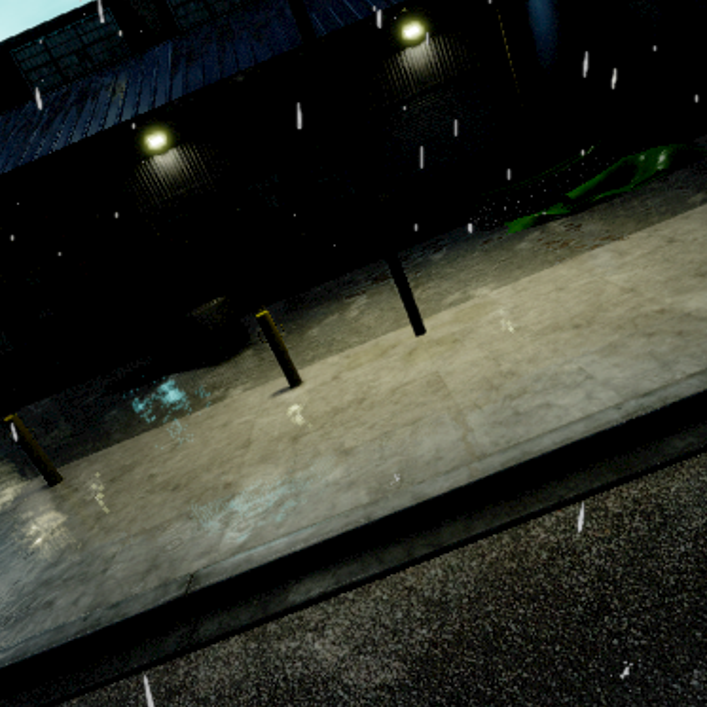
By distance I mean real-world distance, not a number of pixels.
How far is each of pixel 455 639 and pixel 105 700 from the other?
9.49ft

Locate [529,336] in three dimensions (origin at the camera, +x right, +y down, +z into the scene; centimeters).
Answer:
(219, -18, 740)

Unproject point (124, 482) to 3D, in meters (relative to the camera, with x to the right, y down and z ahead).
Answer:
(-3.10, 1.80, 8.41)

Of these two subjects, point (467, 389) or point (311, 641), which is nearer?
point (311, 641)

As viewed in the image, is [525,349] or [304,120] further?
[304,120]

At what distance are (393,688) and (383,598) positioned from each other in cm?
87

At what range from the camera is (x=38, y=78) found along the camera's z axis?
25201 millimetres

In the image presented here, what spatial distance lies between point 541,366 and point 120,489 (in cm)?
567

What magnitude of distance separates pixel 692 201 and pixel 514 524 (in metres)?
8.68

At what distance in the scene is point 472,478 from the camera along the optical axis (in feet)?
16.0

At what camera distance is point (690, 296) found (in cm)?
657

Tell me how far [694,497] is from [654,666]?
1.48 m

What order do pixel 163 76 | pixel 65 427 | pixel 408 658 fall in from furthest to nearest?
pixel 163 76
pixel 65 427
pixel 408 658

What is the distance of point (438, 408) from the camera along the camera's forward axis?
6.51 meters

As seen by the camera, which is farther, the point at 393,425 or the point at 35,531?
the point at 35,531

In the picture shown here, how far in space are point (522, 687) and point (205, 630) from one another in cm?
273

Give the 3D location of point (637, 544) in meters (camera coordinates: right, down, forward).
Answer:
(1.92, 1.29, 3.82)

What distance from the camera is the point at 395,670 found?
12.1ft

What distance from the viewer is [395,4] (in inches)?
651

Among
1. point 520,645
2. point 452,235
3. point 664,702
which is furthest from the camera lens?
point 452,235

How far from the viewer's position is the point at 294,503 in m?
5.82

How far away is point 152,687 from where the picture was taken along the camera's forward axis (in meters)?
4.52

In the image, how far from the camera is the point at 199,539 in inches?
233
